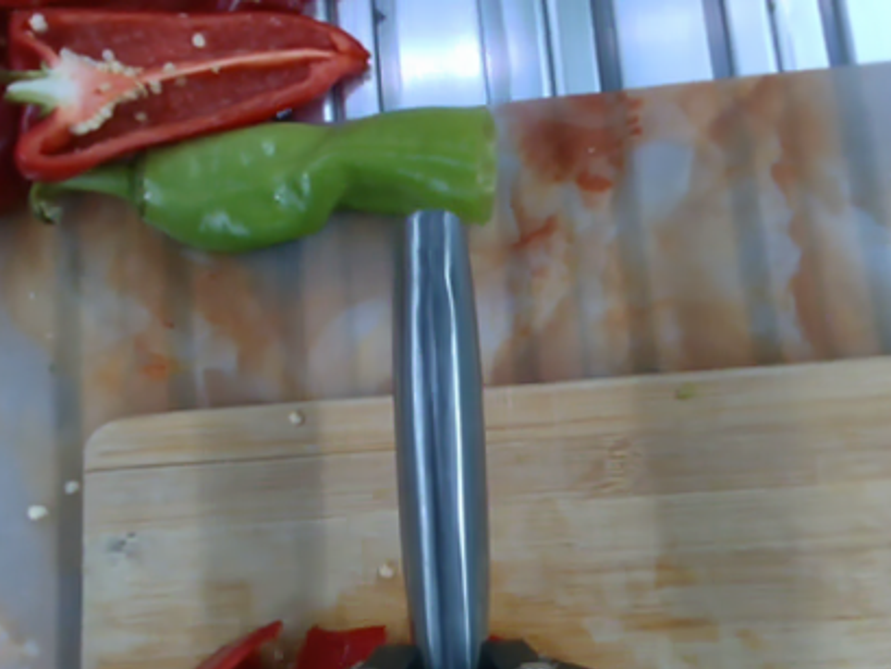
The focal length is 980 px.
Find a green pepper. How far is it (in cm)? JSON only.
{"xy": [240, 192], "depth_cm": 32.8}
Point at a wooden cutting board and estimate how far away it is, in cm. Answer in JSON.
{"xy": [846, 532], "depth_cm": 30.1}
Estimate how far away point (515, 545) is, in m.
0.308
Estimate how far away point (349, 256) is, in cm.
35.0
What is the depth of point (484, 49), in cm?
36.2
